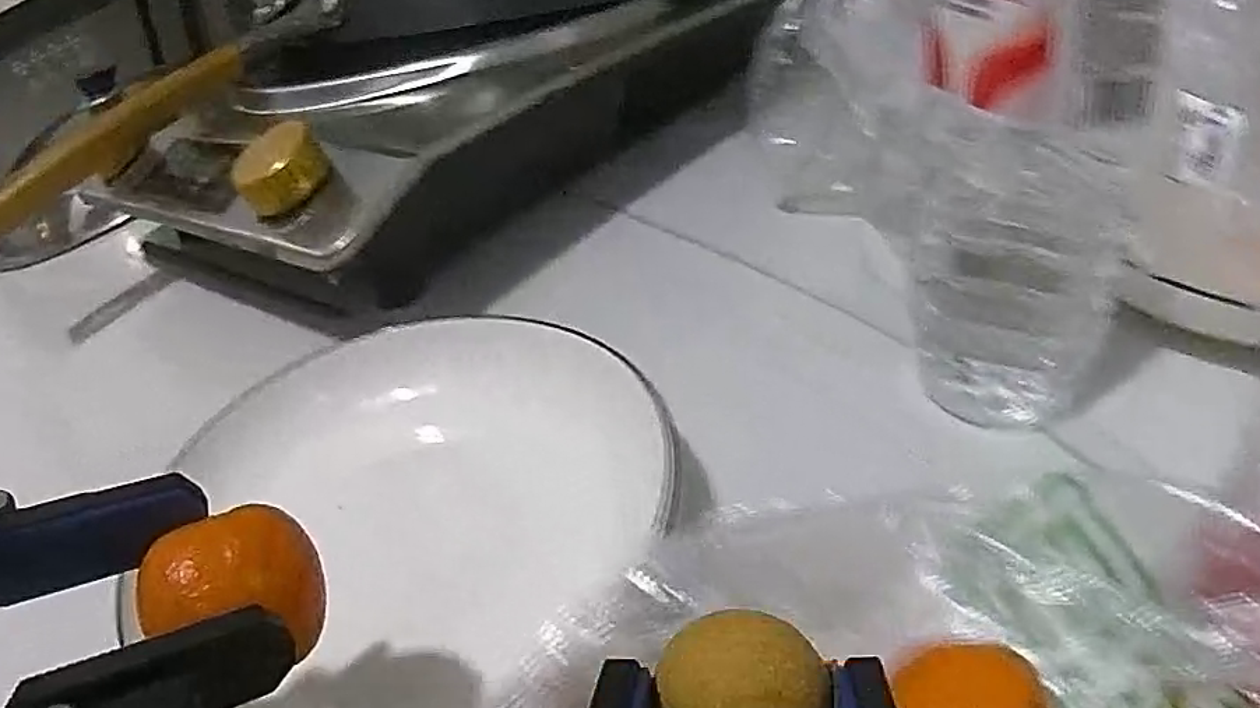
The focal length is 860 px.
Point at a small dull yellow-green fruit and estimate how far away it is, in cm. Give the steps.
Pixel: (738, 675)
Edges: (657, 691), (829, 691)
Size in pixels = 829 - 657 = 172 px
Physical size ≈ 2.4 cm
Depth = focal length * physical size / size in pixels = 860 * 2.4 / 172 = 12.0 cm
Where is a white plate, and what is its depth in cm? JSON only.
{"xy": [474, 472], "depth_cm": 27.1}
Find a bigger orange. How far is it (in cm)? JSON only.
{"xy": [249, 555], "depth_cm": 14.2}
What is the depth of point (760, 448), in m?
0.283
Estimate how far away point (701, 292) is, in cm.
35.6
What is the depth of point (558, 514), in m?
0.254
